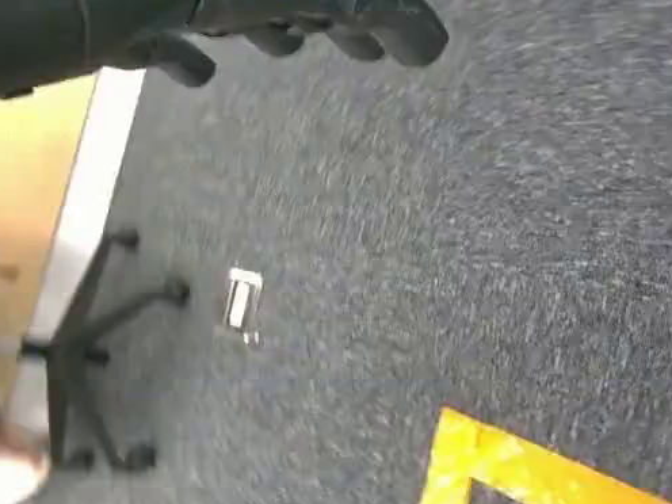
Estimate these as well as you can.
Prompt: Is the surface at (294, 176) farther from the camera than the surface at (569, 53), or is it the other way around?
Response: The surface at (294, 176), by depth.

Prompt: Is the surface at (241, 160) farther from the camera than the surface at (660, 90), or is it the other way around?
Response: The surface at (241, 160), by depth.

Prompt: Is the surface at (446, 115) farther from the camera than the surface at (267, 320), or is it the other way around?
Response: The surface at (267, 320), by depth.

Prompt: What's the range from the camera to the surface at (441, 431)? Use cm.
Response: 71.2 cm or so.

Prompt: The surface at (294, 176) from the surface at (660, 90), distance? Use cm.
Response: 58.1 cm

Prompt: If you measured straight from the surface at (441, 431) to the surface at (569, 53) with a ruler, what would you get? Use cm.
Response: Roughly 46.3 cm in a straight line.

